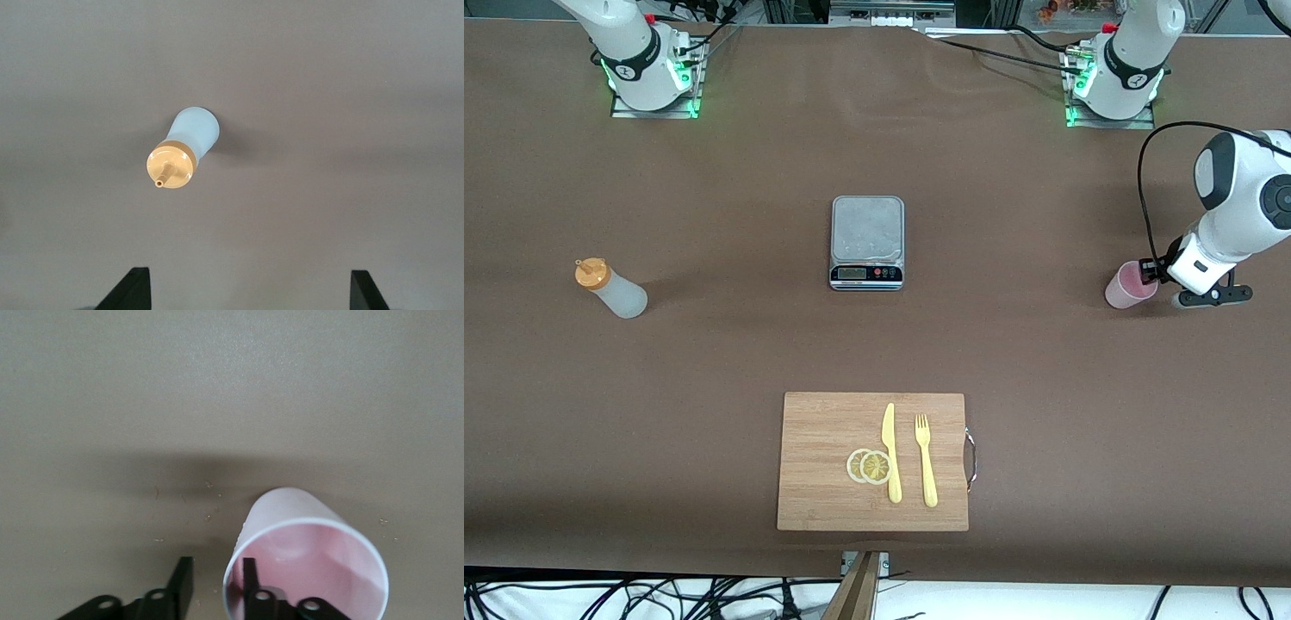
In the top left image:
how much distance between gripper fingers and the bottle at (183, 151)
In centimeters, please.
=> 24.8 cm.
